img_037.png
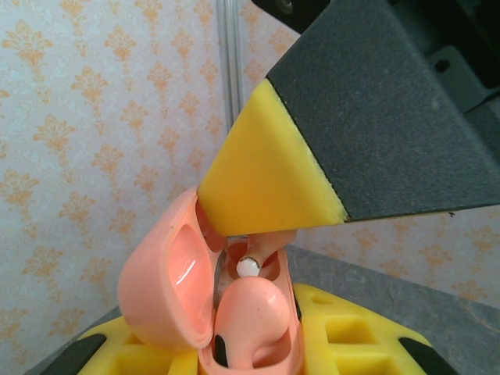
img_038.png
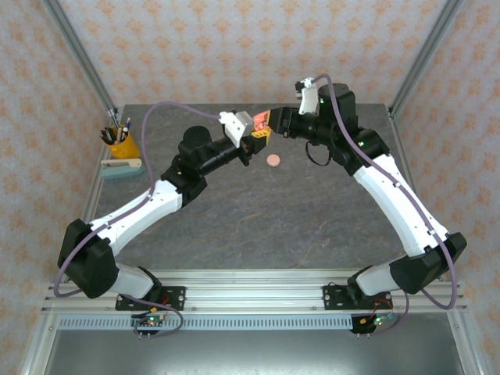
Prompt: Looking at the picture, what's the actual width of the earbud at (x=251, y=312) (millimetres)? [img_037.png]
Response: around 14 mm

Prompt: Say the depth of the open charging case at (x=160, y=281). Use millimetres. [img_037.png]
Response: around 49 mm

